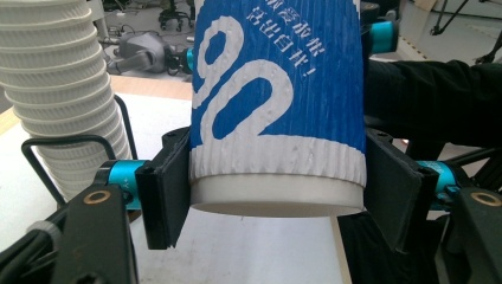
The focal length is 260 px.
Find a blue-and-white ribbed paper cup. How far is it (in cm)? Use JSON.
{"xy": [277, 162], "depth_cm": 7.3}
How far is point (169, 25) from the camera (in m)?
2.955
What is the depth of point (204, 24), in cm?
9.0
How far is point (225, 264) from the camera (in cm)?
27.6
